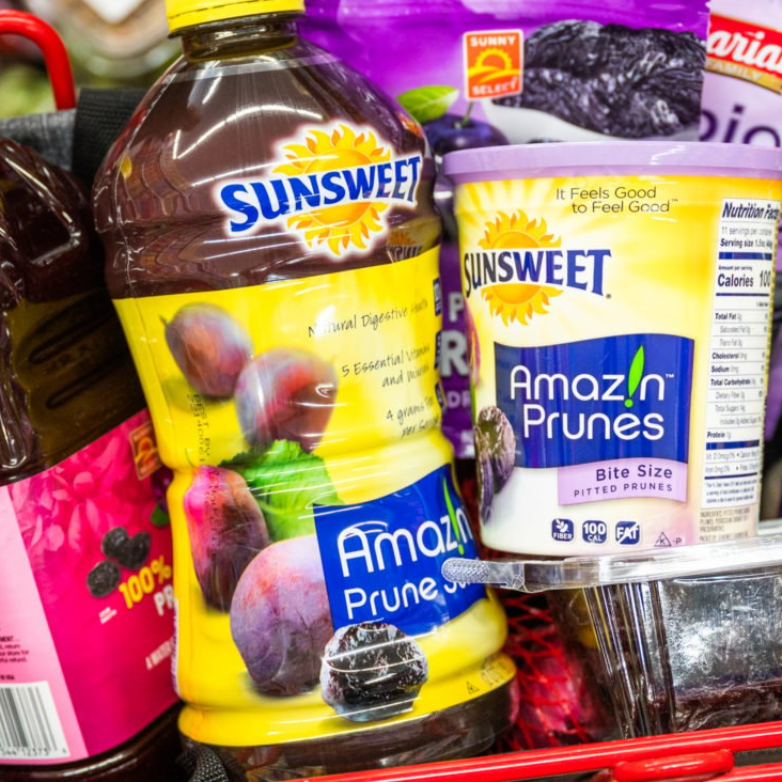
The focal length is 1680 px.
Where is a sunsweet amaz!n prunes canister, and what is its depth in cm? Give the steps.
Pixel: (619, 339)
Edge pixels: (609, 550), (625, 143)
Apparent size = √((625 - 609)² + (550 - 143)²) = 407 px
Real size ≈ 13.6 cm
Depth = focal length · real size / apparent size = 1680 · 13.6 / 407 = 56.1 cm
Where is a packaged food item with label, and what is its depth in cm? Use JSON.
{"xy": [295, 397], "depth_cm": 56.1}
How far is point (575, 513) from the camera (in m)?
0.566
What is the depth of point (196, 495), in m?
0.576
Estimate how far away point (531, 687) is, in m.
0.627
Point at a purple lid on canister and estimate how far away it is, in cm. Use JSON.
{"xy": [619, 159], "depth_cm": 54.6}
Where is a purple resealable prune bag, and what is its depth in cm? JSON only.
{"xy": [503, 44], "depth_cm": 63.1}
